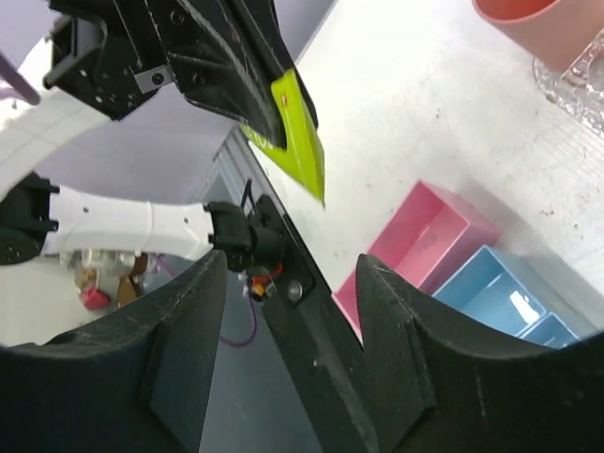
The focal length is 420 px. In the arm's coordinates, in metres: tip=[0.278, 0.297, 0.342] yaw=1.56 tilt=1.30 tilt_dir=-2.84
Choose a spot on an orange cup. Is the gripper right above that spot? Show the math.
Orange cup: at (550, 30)
Spot straight below the gripper: (567, 303)
Error right in the image ≈ 0.045 m, after correcting for the viewing angle (in raw pixels, the point is left of the landing spot)
Error up in the image ≈ 0.202 m
Image right, in the arm's axes = (cos(yaw), sin(yaw)) = (cos(1.56), sin(1.56)) = (0.011, 1.000)
Image up, in the arm's axes = (-sin(yaw), cos(yaw)) = (-1.000, 0.011)
Move = error right × image right + error up × image up = 0.045 × (0.011, 1.000) + 0.202 × (-1.000, 0.011) = (-0.202, 0.047) m
Target = tip + move = (0.278, 0.297) + (-0.202, 0.047) = (0.076, 0.344) m
Length of the move = √((-0.202)² + 0.047²) = 0.207 m
Lined up (within 0.02 m)? 0.207 ≥ 0.02, so no
